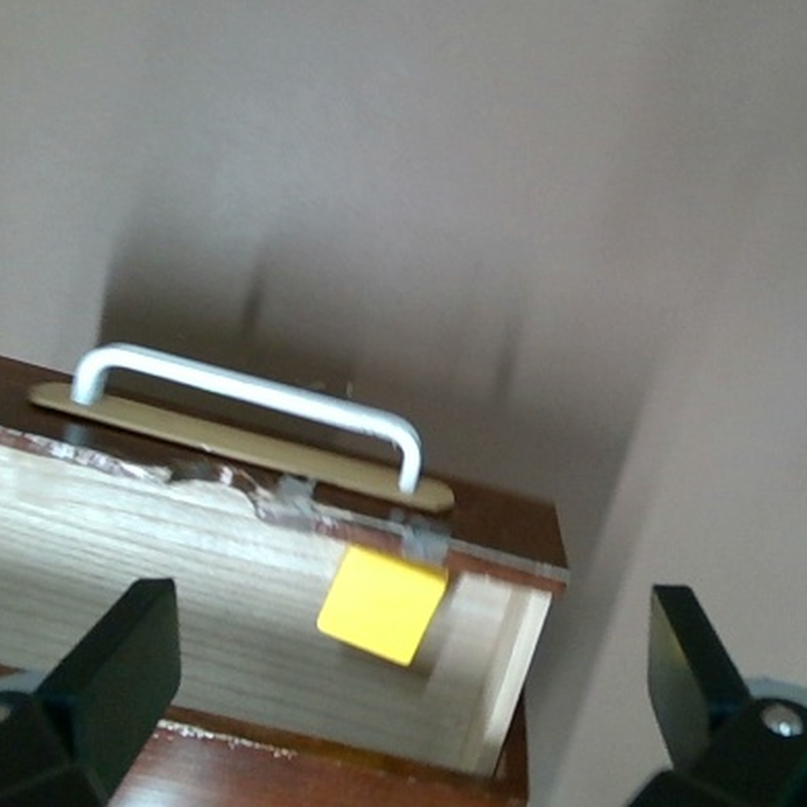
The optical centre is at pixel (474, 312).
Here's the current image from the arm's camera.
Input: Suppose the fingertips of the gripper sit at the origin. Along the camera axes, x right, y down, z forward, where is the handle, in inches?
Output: (-3.6, -0.9, 8.4)
